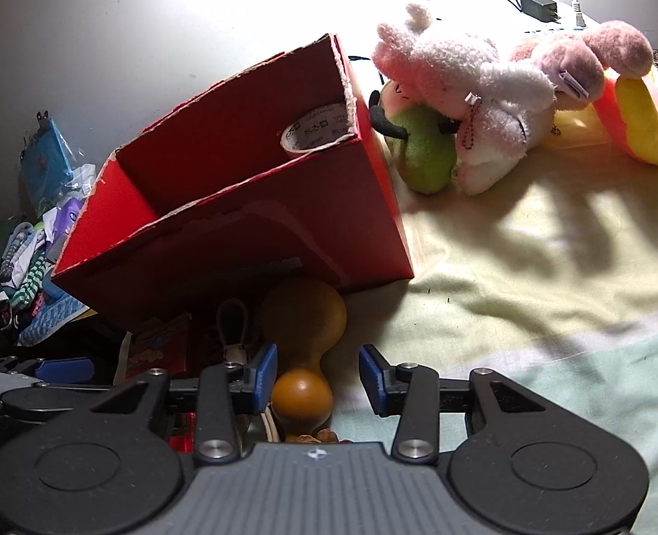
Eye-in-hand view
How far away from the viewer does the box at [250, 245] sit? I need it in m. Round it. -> Close to 0.21 m.
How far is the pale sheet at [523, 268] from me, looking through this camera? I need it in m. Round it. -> Somewhere near 0.22 m.
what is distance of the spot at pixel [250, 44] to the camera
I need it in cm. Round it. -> Roughly 58 cm.
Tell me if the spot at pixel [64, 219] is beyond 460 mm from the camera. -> yes
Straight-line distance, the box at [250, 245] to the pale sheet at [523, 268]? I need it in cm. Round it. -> It's about 19 cm.
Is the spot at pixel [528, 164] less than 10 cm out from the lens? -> no
